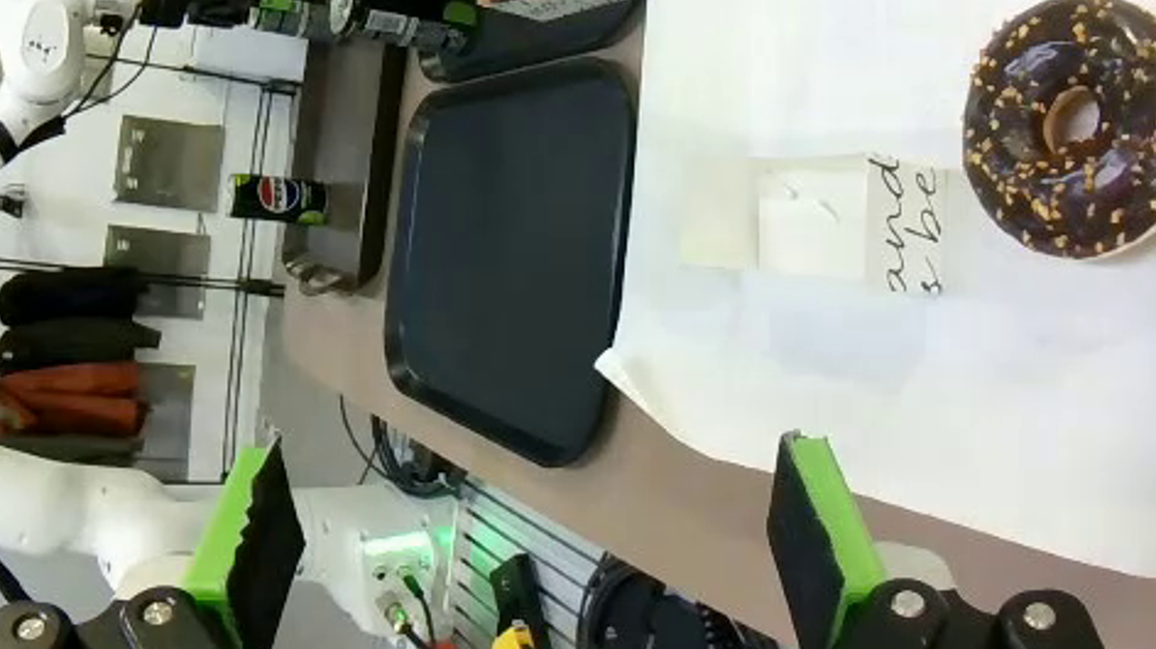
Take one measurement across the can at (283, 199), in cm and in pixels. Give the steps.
Physical size ~ 10.8 cm
Edge pixels: (234, 194), (326, 205)
Size in the image = sqrt((326 - 234)**2 + (205 - 194)**2) = 93 px
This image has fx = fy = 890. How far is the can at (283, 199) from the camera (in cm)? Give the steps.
Distance = focal length * physical size / size in the image = 890 * 10.8 / 93 = 103.4 cm
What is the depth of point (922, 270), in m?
0.332
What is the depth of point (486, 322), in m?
0.664
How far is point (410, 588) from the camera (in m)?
0.952
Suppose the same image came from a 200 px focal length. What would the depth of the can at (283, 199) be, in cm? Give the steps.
Distance = focal length * physical size / size in the image = 200 * 10.8 / 93 = 23.2 cm
